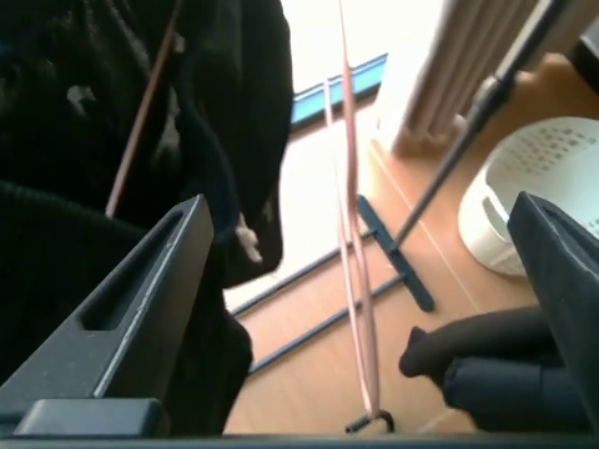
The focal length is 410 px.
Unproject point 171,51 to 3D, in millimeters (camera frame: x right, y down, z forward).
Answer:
(-88, -120, 290)

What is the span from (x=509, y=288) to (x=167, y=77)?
3.972 feet

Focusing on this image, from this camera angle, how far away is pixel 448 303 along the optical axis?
1.198 meters

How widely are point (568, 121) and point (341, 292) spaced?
0.782 m

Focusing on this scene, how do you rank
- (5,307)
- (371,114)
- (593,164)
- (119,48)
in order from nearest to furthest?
(5,307), (119,48), (593,164), (371,114)

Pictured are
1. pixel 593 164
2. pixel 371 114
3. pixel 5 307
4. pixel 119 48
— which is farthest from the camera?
pixel 371 114

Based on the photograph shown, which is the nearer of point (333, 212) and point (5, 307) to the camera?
point (5, 307)

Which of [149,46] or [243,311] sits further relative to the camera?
[243,311]

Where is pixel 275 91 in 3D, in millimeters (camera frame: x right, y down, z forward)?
(-24, -139, 428)

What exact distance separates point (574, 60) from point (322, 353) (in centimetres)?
138.8

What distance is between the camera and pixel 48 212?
0.192 meters

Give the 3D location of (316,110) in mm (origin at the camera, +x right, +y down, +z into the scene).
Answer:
(59, -379, 1353)

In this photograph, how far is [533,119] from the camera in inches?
54.41

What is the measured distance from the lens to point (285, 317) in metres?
1.215

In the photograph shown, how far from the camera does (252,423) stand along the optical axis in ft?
3.718

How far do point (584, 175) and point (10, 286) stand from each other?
1317mm

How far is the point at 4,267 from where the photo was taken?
0.187 m

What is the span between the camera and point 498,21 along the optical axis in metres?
0.895

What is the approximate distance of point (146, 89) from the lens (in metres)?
0.278

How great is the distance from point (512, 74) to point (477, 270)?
2.985 ft

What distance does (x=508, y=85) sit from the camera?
440 millimetres

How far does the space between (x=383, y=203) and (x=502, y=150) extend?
39.7 centimetres

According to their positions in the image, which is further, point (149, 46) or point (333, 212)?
point (333, 212)
